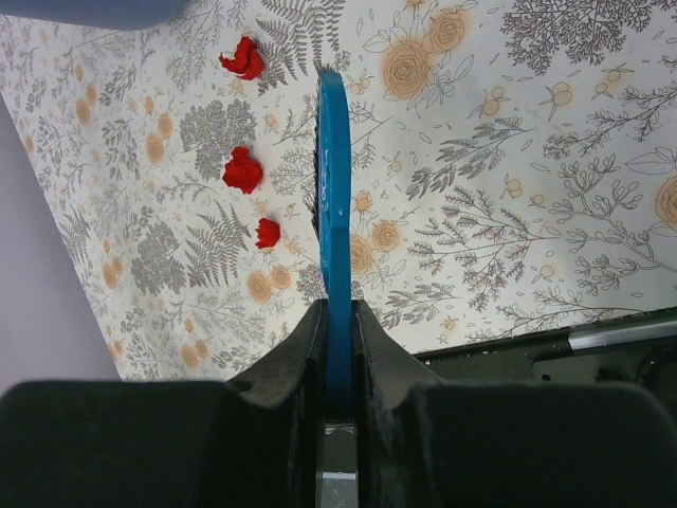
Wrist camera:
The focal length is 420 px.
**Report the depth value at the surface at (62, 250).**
32.8 inches

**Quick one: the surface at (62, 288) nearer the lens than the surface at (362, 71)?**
no

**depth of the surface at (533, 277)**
12.6 inches

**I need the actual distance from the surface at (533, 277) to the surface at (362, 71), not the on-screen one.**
8.8 inches

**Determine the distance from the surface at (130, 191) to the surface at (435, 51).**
18.9 inches

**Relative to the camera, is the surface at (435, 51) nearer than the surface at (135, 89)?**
yes

